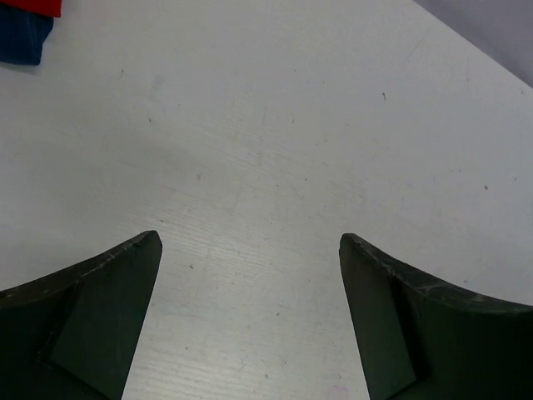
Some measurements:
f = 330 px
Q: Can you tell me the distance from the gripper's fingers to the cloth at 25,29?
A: roughly 23.2cm
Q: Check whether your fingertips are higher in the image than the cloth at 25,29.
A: no
